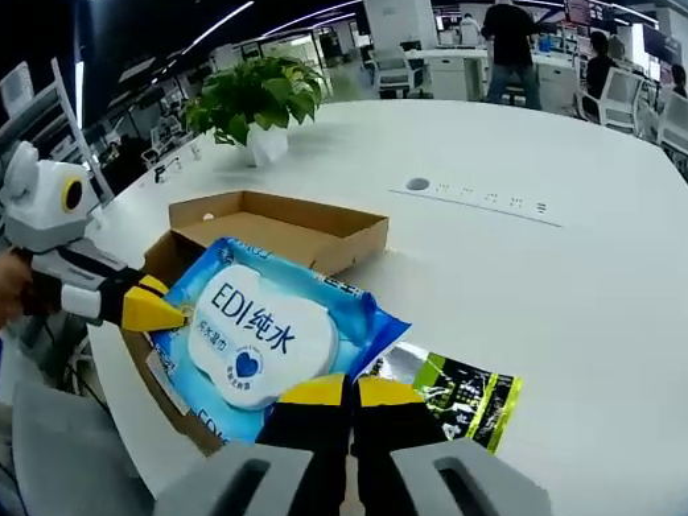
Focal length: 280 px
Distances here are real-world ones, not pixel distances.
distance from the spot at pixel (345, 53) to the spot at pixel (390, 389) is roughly 647.2 centimeters
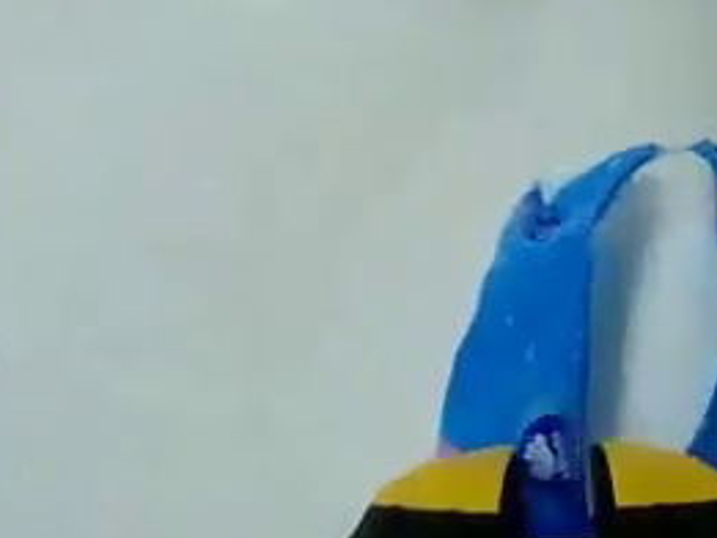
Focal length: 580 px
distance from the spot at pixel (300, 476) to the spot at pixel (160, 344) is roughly 8.6 centimeters
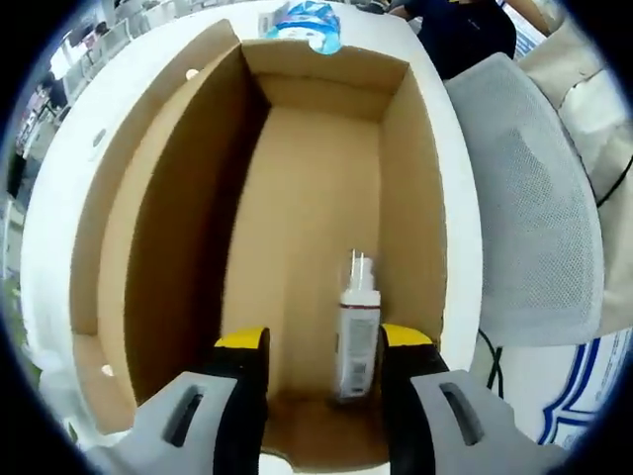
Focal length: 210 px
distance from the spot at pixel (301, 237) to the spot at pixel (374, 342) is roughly 9.9 centimeters
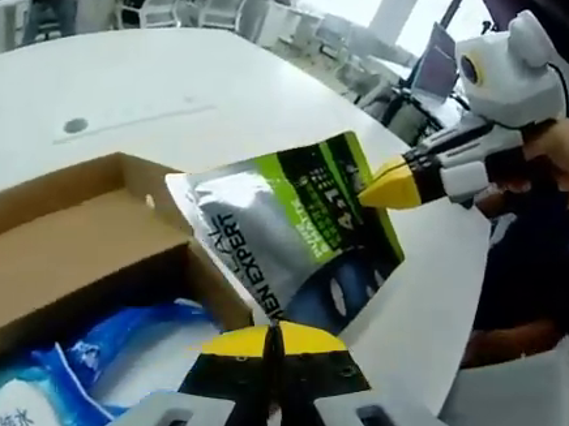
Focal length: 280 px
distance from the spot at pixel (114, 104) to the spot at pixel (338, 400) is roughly 49.2 centimeters
